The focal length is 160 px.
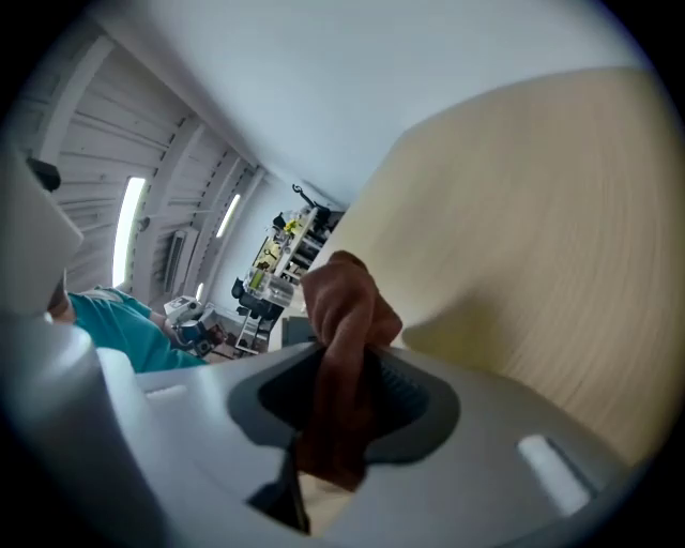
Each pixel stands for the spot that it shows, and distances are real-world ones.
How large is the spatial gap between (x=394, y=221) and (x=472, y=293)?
18.8 cm

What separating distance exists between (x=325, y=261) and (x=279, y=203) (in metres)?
4.70

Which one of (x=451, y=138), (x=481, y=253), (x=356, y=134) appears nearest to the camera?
(x=481, y=253)

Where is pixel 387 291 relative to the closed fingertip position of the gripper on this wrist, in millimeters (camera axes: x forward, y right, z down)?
(94, 65, -24)

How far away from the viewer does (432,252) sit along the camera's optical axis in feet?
0.55

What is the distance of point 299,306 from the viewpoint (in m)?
0.41

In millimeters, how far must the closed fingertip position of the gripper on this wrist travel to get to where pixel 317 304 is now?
30

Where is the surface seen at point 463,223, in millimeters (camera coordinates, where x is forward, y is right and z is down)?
(146, 130, -49)

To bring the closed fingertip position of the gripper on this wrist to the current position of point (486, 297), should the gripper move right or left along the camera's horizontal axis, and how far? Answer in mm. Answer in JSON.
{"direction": "right", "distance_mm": 118}

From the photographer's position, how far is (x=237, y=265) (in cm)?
446.8

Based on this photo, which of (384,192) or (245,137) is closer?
(384,192)

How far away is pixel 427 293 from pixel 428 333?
0.04 m

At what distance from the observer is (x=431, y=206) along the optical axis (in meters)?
0.20

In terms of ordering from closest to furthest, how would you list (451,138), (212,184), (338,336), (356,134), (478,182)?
(338,336) < (478,182) < (451,138) < (356,134) < (212,184)

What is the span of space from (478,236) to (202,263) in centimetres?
570.0

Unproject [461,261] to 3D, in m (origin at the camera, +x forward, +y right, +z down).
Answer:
(0.132, 0.112, -0.007)

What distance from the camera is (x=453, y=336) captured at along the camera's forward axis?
10.8 centimetres

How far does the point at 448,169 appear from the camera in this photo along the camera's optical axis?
0.652 feet

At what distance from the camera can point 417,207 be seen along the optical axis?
0.747ft

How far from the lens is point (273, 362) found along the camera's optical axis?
0.217ft

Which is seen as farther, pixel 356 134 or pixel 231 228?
pixel 231 228

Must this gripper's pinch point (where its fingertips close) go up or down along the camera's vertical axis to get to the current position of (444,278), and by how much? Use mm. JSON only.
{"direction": "up", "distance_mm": 43}

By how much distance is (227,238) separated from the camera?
4067mm

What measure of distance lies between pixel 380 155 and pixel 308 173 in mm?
1528

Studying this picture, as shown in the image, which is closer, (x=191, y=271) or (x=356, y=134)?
(x=356, y=134)

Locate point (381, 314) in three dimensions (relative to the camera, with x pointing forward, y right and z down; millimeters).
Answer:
(110, 28, 32)

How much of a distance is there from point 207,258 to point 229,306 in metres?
1.80
